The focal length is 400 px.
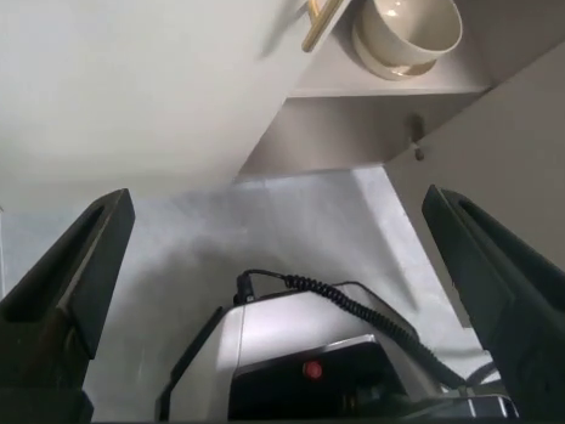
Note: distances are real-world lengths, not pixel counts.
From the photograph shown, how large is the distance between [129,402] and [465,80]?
0.818 m

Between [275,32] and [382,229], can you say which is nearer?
[275,32]

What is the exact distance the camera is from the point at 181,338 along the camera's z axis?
0.788 m

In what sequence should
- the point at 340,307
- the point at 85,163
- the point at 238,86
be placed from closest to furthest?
the point at 238,86 → the point at 85,163 → the point at 340,307

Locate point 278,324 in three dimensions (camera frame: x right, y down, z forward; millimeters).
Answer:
(-8, 175, 618)

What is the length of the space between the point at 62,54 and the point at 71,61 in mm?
11

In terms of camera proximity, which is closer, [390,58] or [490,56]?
[390,58]

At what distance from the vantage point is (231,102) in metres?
0.468

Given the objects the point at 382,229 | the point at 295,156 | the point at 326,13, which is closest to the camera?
the point at 326,13

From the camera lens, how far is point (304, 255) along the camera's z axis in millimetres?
942

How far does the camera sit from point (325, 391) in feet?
2.039

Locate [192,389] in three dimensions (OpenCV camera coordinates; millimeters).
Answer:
(-131, 256, 561)

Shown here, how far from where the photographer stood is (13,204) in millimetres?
586

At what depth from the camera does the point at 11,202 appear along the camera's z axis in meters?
0.580

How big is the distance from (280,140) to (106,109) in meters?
0.470

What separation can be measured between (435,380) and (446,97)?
1.693 feet

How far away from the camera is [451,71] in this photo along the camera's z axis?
0.665m

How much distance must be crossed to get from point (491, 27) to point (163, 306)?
77.5cm

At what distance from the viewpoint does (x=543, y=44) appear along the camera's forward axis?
1.997 ft

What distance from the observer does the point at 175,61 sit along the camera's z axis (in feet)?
1.206

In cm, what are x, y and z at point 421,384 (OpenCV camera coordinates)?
(23.4, 29.4, 69.3)

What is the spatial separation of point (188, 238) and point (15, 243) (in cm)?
33.3

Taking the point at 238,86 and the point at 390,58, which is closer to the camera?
the point at 238,86
